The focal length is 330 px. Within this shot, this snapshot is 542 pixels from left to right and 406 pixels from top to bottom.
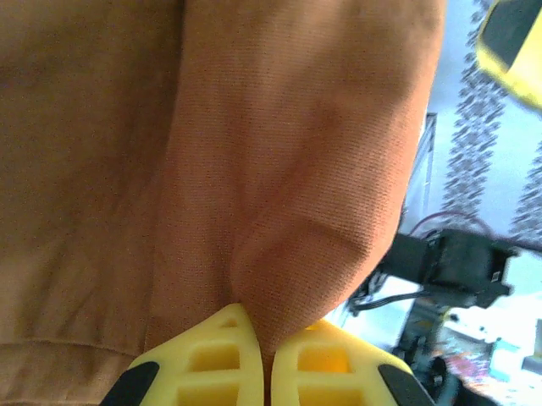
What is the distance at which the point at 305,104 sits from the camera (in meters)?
0.091

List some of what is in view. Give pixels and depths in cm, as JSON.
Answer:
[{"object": "long pants", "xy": [289, 168], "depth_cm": 8.9}]

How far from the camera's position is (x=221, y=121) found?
0.097 metres

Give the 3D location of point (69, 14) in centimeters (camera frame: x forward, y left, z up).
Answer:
(10.0, 5.9, 5.8)

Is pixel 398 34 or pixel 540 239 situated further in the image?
pixel 540 239

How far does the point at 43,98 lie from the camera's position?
0.099 m

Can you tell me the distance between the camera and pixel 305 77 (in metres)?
0.090

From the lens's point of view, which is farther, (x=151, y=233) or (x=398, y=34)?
(x=151, y=233)

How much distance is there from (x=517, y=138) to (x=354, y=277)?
0.663m

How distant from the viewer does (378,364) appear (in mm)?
63

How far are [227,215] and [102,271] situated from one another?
0.205 feet

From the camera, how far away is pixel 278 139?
9.1cm

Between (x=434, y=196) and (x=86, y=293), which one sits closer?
(x=86, y=293)

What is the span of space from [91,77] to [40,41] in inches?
0.68

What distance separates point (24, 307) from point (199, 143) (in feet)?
0.256

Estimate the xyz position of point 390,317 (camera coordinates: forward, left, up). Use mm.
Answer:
(694, -262, -234)

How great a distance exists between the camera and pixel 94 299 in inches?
4.92

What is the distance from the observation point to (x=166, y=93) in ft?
0.440
